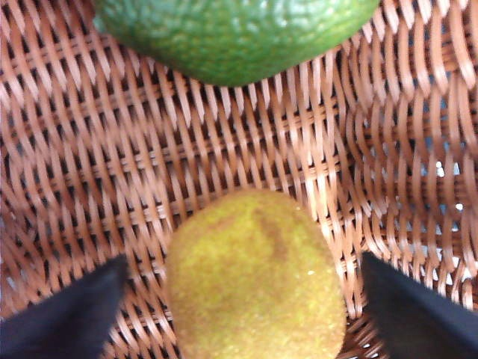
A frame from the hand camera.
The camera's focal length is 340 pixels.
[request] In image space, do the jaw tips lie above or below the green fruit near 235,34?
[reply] Below.
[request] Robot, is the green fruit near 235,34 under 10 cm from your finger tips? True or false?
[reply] True.
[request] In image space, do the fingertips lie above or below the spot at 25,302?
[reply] Above.
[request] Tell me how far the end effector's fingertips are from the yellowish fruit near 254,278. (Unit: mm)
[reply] 29 mm.
